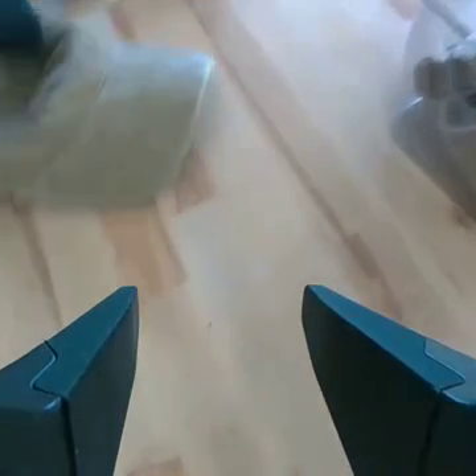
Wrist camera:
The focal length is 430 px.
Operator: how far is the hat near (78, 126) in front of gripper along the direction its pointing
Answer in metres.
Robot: 0.22
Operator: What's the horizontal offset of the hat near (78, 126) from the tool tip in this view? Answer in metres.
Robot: 0.09 to the left
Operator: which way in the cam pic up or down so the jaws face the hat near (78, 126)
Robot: up
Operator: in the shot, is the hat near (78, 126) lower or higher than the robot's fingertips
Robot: higher
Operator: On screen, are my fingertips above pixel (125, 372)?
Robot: yes
